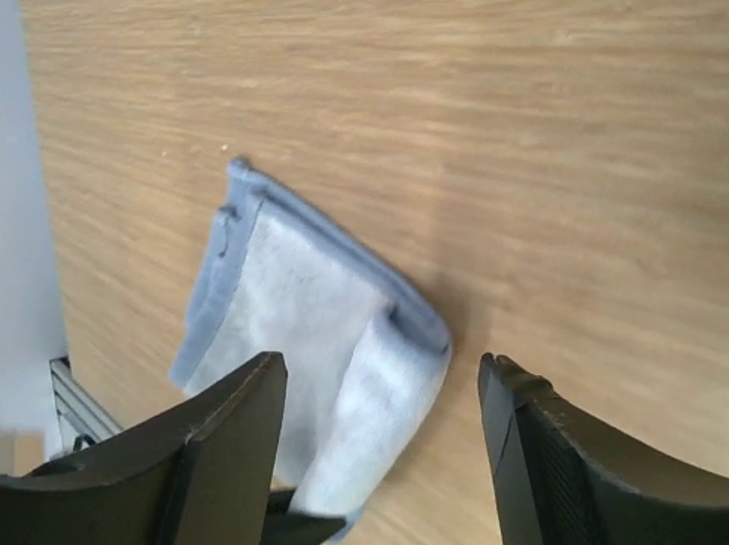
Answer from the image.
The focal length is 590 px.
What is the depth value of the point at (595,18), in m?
approx. 0.19 m
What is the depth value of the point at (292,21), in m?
approx. 0.30 m
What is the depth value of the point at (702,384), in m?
approx. 0.18 m
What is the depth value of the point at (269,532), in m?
approx. 0.26 m
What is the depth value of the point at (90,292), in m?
approx. 0.60 m
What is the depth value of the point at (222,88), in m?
approx. 0.35 m
